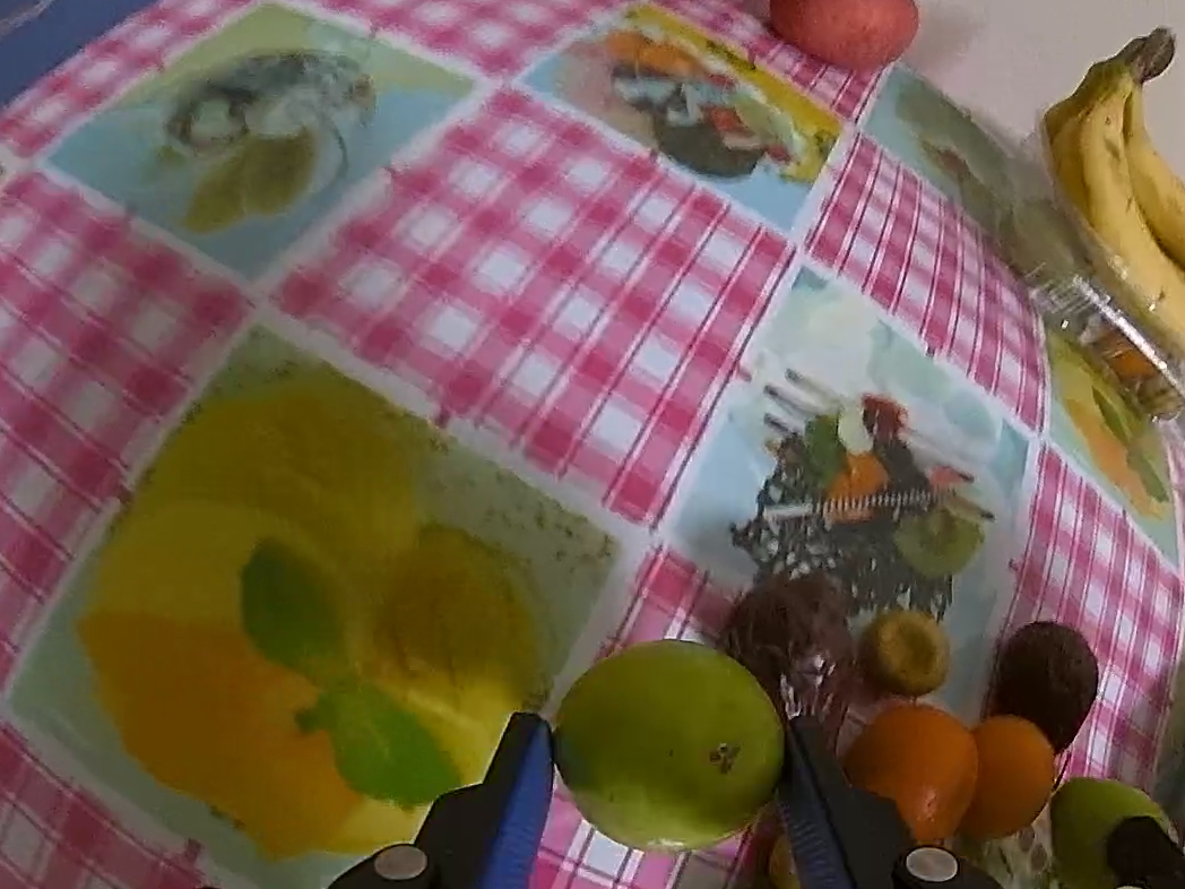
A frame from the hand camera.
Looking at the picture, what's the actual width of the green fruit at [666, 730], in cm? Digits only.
4
